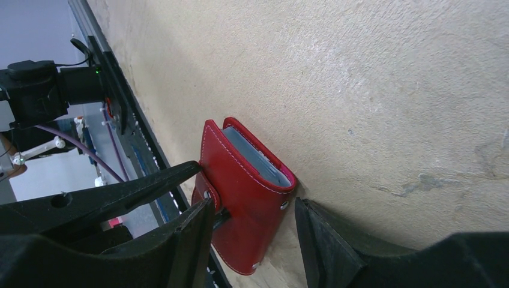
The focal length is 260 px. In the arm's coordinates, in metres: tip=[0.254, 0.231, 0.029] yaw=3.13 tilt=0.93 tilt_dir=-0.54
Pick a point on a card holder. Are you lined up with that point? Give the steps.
Card holder: at (246, 178)
Where the gripper would land, going straight down: (259, 191)
Error right in the image ≈ -0.010 m
Error up in the image ≈ 0.005 m
Image right, in the arm's axes = (cos(yaw), sin(yaw)) = (cos(3.13), sin(3.13)) = (-1.000, 0.012)
Image up, in the arm's axes = (-sin(yaw), cos(yaw)) = (-0.012, -1.000)
Move = error right · image right + error up · image up = -0.010 · (-1.000, 0.012) + 0.005 · (-0.012, -1.000) = (0.010, -0.005) m
Target = tip + move = (0.254, 0.231) + (0.010, -0.005) = (0.264, 0.226) m
Distance to move = √(0.010² + (-0.005)²) = 0.011 m
Lined up (within 0.02 m)? 0.011 < 0.02, so yes
